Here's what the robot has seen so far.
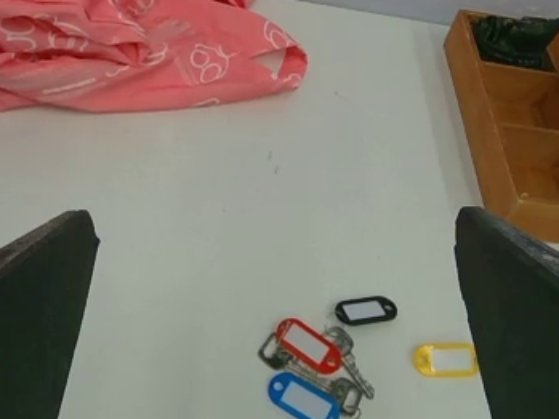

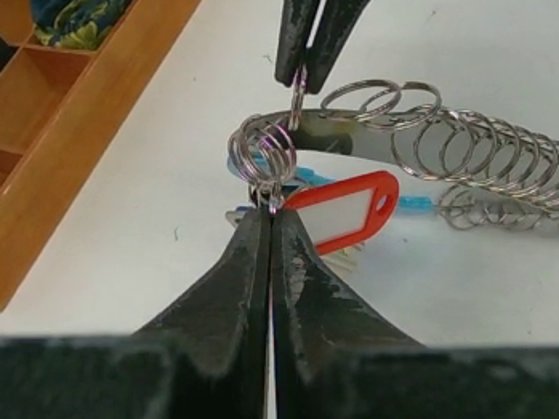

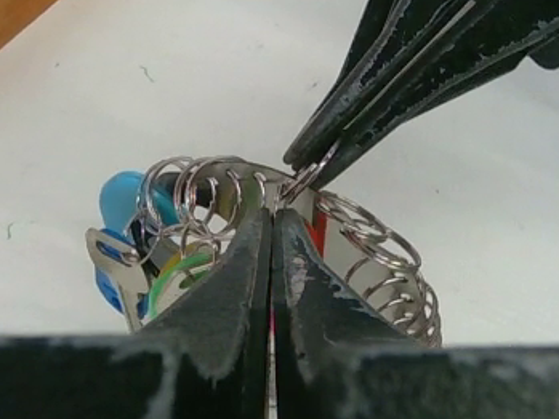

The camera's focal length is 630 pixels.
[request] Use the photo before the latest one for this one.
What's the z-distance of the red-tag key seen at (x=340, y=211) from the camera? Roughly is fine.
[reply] About 16 centimeters
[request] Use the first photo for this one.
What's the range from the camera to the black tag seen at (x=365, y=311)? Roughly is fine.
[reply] About 46 centimeters
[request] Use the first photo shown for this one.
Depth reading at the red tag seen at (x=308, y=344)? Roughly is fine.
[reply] About 43 centimeters
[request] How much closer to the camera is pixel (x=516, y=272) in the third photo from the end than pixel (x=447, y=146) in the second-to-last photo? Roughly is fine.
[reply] 6 centimeters
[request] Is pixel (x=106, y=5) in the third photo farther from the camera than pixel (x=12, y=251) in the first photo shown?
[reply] Yep
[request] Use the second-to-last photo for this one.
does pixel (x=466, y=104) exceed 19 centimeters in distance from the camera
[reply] Yep
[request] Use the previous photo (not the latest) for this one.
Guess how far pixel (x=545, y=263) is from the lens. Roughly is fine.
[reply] About 28 centimeters
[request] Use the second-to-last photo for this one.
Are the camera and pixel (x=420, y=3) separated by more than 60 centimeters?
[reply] Nope
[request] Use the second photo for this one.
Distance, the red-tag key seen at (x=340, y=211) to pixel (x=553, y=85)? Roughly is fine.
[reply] About 22 centimeters
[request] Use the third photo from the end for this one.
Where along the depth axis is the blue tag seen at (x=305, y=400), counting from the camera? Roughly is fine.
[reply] About 41 centimeters
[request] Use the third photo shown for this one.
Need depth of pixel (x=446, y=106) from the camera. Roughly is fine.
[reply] About 42 centimeters
